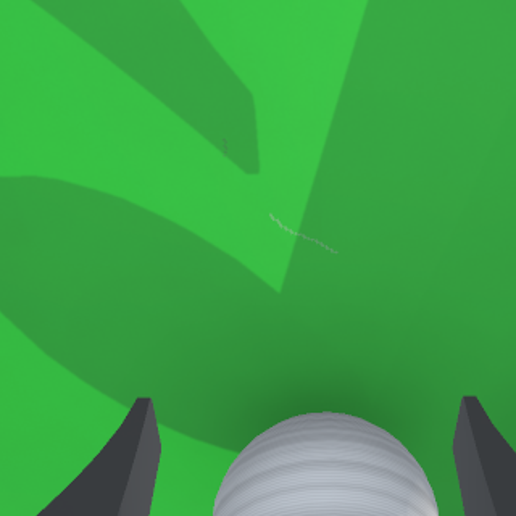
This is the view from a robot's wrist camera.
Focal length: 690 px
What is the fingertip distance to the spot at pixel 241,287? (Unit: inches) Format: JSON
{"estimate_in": 1.5}
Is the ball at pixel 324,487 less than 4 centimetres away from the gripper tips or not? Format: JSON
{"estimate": true}
